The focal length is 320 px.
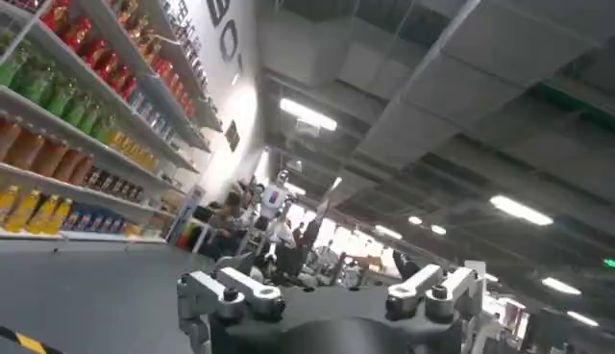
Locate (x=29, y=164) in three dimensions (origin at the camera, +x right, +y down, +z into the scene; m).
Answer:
(-1.441, -0.094, 1.607)

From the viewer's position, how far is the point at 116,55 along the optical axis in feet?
6.63

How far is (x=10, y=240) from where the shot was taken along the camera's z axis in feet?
5.68

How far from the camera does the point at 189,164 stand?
4001mm

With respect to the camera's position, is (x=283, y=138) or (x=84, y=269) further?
(x=283, y=138)

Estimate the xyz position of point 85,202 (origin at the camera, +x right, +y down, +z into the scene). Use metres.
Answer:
(-1.745, 0.147, 2.430)

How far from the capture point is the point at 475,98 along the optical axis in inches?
151.30

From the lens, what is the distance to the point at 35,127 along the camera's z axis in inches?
64.85

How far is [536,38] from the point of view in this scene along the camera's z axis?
2726 mm

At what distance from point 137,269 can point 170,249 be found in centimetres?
202.7

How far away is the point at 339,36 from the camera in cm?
474.1

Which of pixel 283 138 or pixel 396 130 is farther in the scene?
pixel 283 138

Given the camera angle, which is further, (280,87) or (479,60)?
(280,87)

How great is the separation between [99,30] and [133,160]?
119.3cm

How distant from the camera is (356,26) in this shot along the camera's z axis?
4.42 meters

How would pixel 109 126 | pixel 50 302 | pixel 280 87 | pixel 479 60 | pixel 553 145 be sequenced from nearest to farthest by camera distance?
pixel 50 302
pixel 109 126
pixel 479 60
pixel 553 145
pixel 280 87

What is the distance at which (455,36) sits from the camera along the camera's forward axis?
3096mm

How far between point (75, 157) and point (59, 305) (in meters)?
0.89

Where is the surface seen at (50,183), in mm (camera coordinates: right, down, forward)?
(-1514, -1, 1825)

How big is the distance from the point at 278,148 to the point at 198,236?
14.092ft

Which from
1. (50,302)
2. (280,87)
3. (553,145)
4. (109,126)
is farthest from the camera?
(280,87)

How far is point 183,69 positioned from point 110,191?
4.181ft

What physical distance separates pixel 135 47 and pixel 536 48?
3231 mm
